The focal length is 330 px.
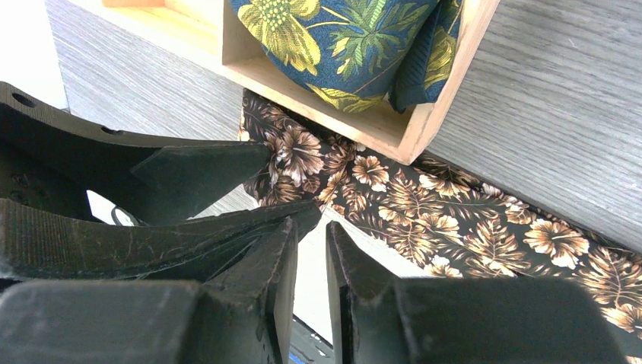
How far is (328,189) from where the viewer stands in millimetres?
181

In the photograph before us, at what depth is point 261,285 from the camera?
0.241 ft

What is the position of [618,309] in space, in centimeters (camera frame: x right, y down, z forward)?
(13.8, 5.9, 15.2)

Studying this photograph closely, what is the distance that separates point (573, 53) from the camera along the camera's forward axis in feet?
0.437

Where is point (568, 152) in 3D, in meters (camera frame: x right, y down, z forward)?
(0.111, -0.013, 0.148)

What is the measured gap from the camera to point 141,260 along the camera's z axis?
9.6cm

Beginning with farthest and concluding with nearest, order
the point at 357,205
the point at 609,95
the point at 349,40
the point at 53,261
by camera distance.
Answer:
the point at 357,205 → the point at 609,95 → the point at 349,40 → the point at 53,261

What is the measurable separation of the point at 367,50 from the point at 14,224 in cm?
10.8

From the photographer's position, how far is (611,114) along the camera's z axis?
135 mm

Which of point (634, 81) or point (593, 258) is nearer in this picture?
point (634, 81)

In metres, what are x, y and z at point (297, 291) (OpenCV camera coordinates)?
(-0.022, 0.102, 0.305)

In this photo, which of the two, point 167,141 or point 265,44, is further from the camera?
point 167,141

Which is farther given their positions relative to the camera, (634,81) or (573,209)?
(573,209)

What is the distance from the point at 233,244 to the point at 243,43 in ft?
0.373

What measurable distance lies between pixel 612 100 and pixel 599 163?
0.027m

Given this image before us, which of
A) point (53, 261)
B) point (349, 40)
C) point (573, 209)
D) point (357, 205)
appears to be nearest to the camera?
point (53, 261)

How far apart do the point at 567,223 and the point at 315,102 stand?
133mm

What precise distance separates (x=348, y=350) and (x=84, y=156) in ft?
0.449

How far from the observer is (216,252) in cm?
12.0

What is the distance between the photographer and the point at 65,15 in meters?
0.333

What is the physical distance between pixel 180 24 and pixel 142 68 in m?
0.108

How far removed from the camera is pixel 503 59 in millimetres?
147

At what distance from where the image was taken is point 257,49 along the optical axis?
19.0 centimetres
